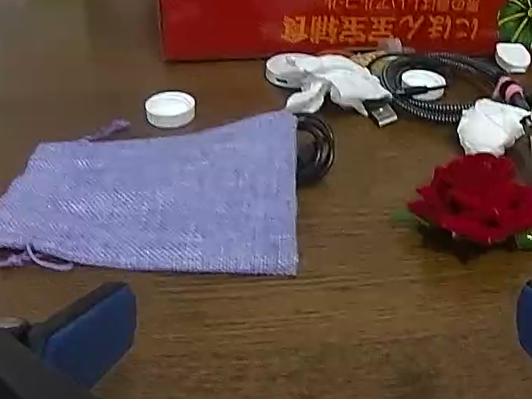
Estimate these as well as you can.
[request] If this shot were printed on clear film and looked at from the back, would the purple cloth pouch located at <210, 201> appear on the right or left of the red fabric rose located at <473, 197>?
[reply] Right.
[request] If the red fabric rose located at <473, 197> shifted slightly left in the frame, would the horizontal distance between the red fabric rose located at <473, 197> and the purple cloth pouch shrink?
[reply] Yes.
